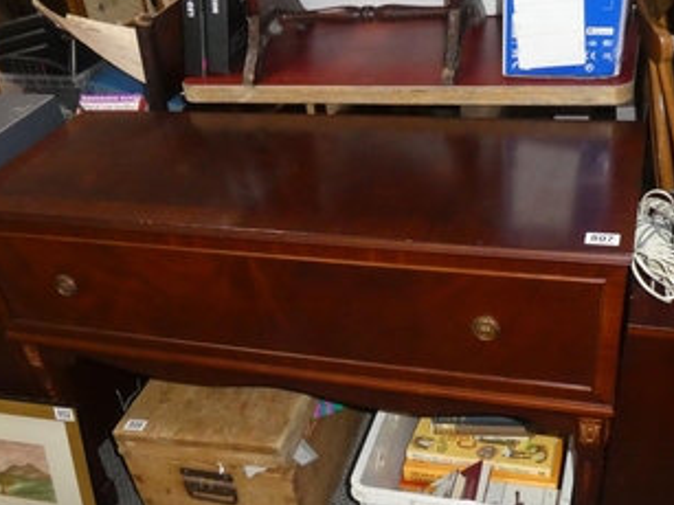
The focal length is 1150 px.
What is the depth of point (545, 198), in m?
1.576
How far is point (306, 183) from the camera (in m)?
1.673
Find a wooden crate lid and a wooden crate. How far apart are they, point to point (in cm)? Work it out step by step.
Wooden crate lid: at (218, 422), depth ≈ 198.7 cm
Wooden crate: at (236, 462), depth ≈ 197.2 cm
Difference across the image ≈ 7.4 cm
Depth difference = 198.7 - 197.2 = 1.5 cm
Straight-line distance = sqrt(difference across the image^2 + depth difference^2) = sqrt(7.4^2 + 1.5^2) = 7.6 cm
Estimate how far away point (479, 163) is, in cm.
166.5
